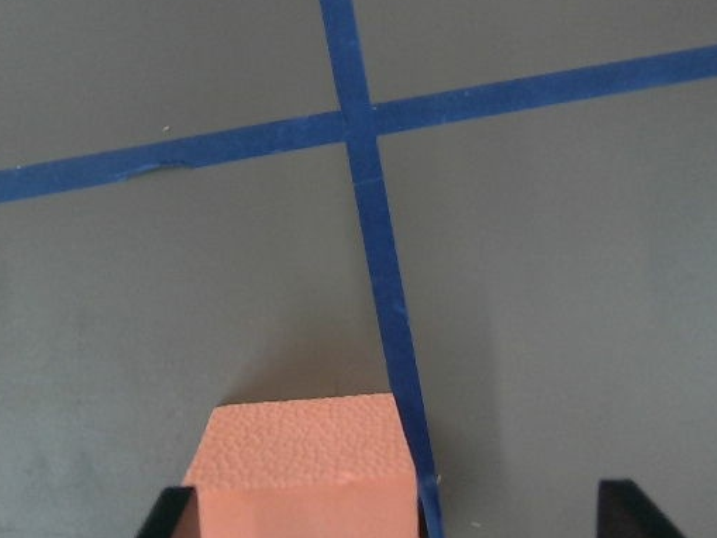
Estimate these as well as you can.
Of the surface at (666, 533) and the table at (104, 318), the more distant from the viewpoint is the table at (104, 318).
The camera is separated from the surface at (585, 107) by 8.1 inches.
The real-world distance between the surface at (161, 337) and the table at (104, 318) is approximately 0.7 inches.
The direct distance between the surface at (100, 142) and the surface at (666, 533) works out to 7.1 inches.
